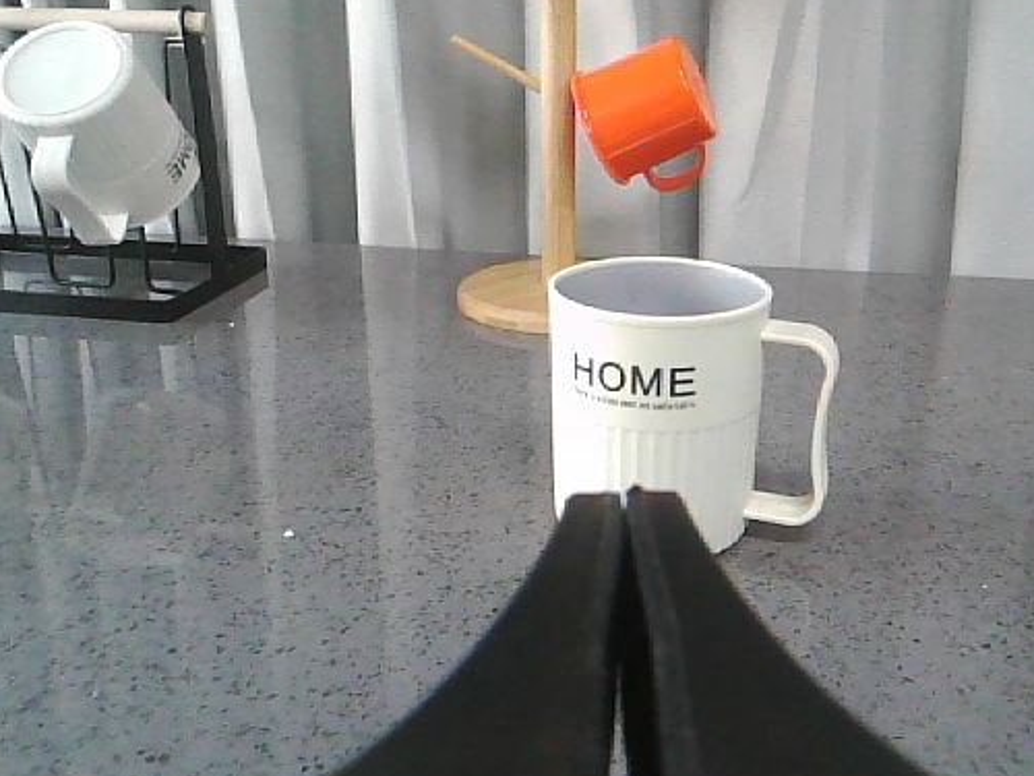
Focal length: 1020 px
breadth of the white mug @ (114,166) ... 8.4 cm
